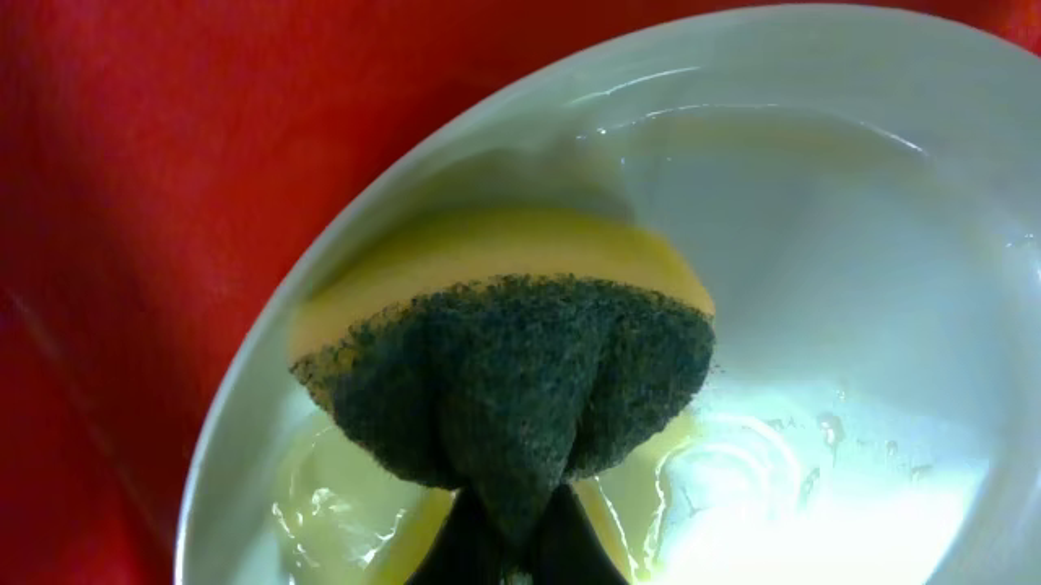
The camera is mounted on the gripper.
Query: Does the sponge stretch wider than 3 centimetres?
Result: Yes
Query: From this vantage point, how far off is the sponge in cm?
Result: 7.1 centimetres
